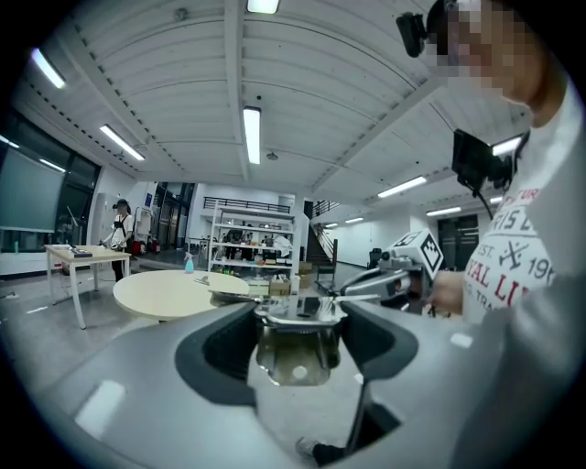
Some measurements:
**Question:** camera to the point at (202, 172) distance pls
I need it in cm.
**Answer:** 325 cm.

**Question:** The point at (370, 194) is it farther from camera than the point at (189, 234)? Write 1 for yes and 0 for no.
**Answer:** 0

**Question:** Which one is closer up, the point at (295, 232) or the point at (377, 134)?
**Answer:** The point at (377, 134).

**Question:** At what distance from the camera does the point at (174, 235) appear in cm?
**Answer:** 537 cm.

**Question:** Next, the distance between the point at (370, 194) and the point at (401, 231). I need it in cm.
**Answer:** 177 cm.

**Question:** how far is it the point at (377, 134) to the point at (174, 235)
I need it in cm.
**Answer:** 800 cm.

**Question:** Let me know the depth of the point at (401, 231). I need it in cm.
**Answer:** 414 cm.

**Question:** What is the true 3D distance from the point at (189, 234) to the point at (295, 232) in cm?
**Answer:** 538 cm.

